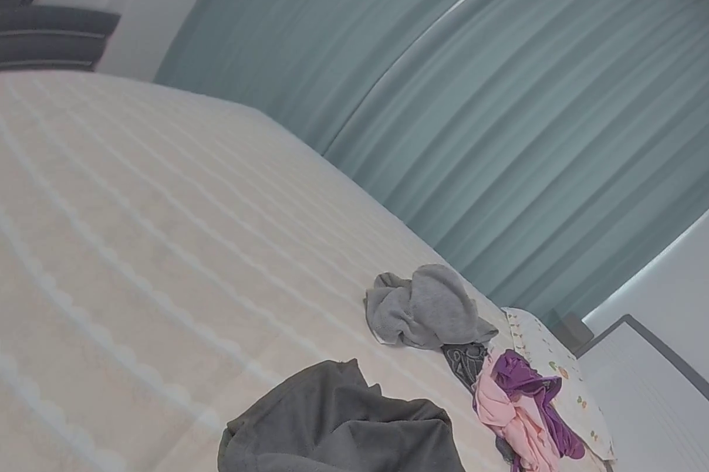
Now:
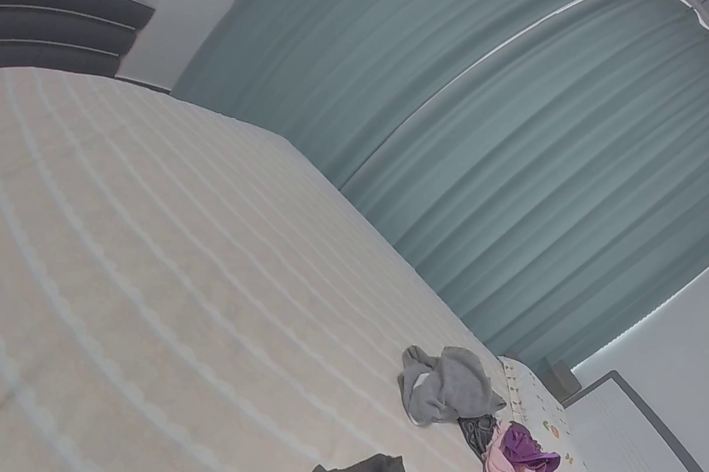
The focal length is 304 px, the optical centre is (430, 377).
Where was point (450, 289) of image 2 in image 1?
[446, 244]
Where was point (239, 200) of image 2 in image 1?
[197, 148]
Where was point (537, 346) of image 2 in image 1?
[544, 297]
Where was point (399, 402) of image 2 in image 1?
[361, 319]
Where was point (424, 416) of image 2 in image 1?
[389, 330]
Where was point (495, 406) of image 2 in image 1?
[485, 333]
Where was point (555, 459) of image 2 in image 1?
[556, 383]
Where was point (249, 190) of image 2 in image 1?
[210, 142]
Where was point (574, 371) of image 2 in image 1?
[586, 320]
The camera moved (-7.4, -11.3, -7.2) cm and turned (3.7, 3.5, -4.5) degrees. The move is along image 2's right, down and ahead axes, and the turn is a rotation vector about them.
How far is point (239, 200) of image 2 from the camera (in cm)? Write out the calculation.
In image 1: (197, 148)
Lens distortion: too large to triangulate
Estimated depth ~ 49.8 cm
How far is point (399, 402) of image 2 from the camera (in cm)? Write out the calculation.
In image 1: (361, 319)
Lens distortion: small
Without the rotation = (361, 319) rotated by (-3.7, -3.5, 4.5) degrees = (346, 332)
Shift in y = 332 - 402 = -70 px
Pixels from centre = 332 - 377 = -45 px
Depth = (focal length * move down - pixels from centre * move ahead) / shift = (304 * (-11.3) - (-45) * (-7.2)) / (-70) = (-3435.2 - 324) / (-70) = -3759.2 / (-70) = 53.7 cm
